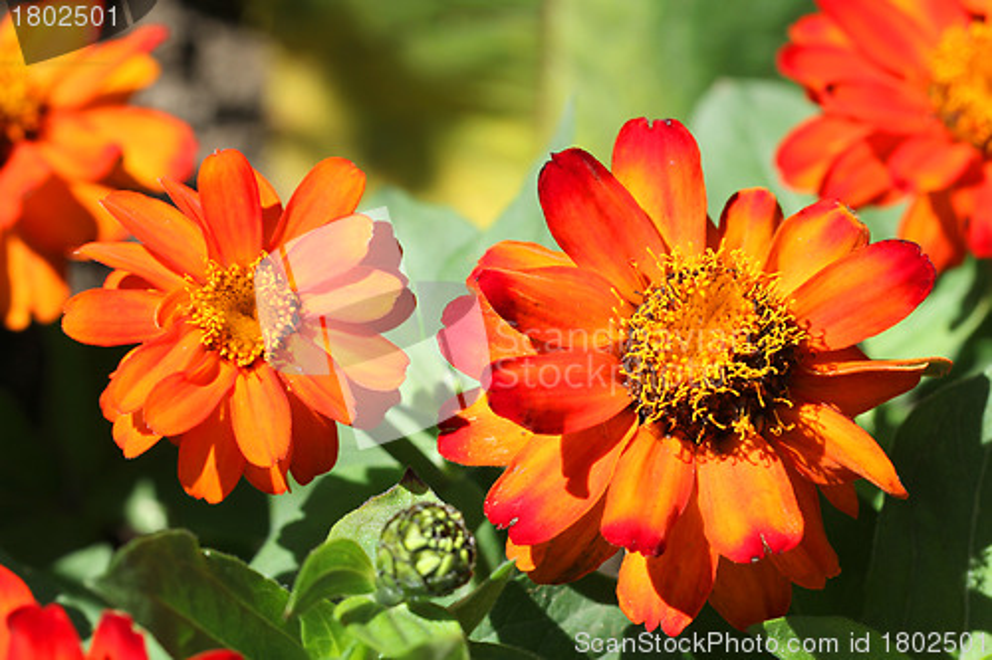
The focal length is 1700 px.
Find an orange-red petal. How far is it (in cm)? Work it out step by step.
Position in the image: (556, 480)
Opposite edges: (498, 526), (633, 421)
Apparent size = sqrt((633 - 498)^2 + (526 - 421)^2) = 171 px
Real size: about 1.8 cm
Depth = focal length * real size / apparent size = 1700 * 1.8 / 171 = 17.9 cm
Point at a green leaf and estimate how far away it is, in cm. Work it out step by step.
Position in the image: (379, 512)
Opposite edges: (328, 540), (423, 482)
Apparent size = sqrt((423 - 328)^2 + (540 - 482)^2) = 111 px
Real size: about 1.2 cm
Depth = focal length * real size / apparent size = 1700 * 1.2 / 111 = 18.4 cm
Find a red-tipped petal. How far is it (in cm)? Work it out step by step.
Position in the image: (598, 220)
Opposite edges: (550, 161), (641, 288)
Apparent size = sqrt((641 - 550)^2 + (288 - 161)^2) = 156 px
Real size: about 1.7 cm
Depth = focal length * real size / apparent size = 1700 * 1.7 / 156 = 18.5 cm
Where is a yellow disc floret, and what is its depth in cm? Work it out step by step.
Position in the image: (711, 347)
Opposite edges: (691, 439), (731, 252)
Apparent size = sqrt((731 - 691)^2 + (439 - 252)^2) = 191 px
Real size: about 2.0 cm
Depth = focal length * real size / apparent size = 1700 * 2.0 / 191 = 17.8 cm
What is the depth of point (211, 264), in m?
0.185
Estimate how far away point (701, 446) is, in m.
0.179
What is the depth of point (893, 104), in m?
0.222
